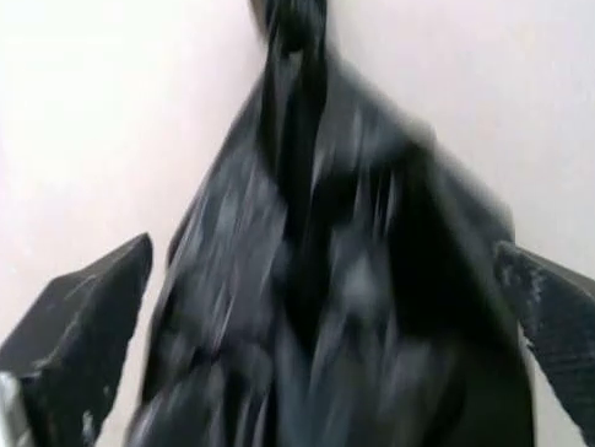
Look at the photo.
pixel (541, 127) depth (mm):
293
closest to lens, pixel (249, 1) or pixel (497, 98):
pixel (497, 98)
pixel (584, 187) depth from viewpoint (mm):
286
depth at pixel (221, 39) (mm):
369
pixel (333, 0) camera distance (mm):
339
